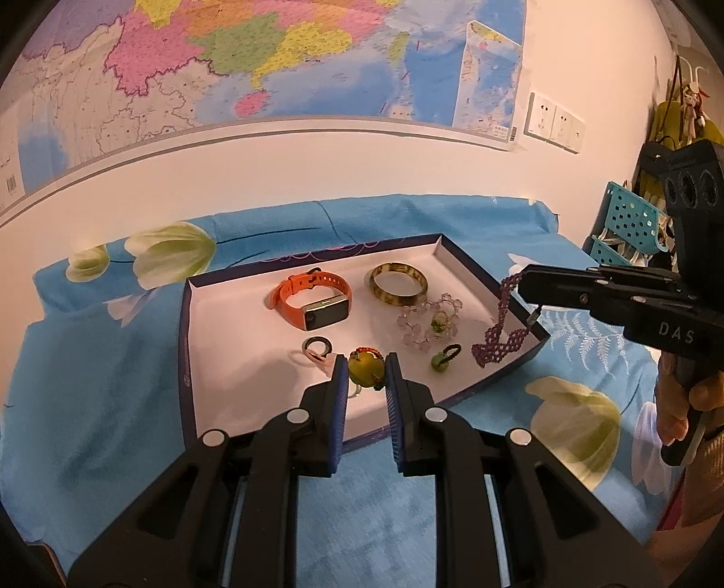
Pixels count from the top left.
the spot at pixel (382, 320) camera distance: 10 inches
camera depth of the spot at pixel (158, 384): 7 inches
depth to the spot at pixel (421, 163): 15 inches
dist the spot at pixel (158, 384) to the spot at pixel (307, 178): 11 inches
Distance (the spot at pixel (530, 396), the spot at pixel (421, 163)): 13 inches
